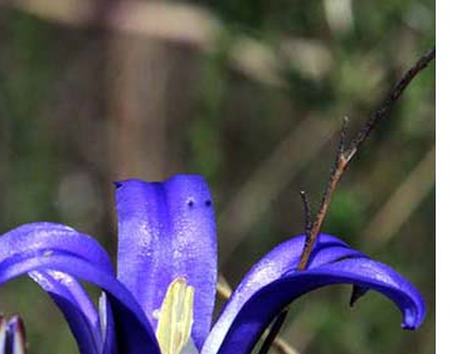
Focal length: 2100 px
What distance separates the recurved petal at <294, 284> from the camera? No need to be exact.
15 centimeters
